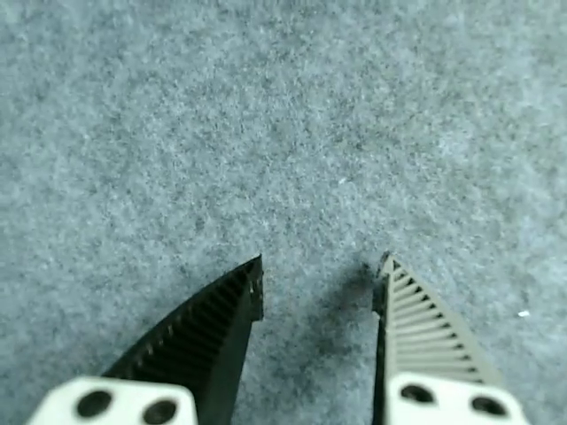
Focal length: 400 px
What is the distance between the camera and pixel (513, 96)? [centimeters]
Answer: approx. 12.0 cm
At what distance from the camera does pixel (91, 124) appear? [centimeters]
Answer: approx. 12.6 cm
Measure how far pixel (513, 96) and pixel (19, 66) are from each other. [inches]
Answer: approx. 6.0 in
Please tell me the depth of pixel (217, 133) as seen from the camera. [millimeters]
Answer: approx. 124 mm
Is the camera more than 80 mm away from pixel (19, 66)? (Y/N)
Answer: Y
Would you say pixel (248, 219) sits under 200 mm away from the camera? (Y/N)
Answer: Y
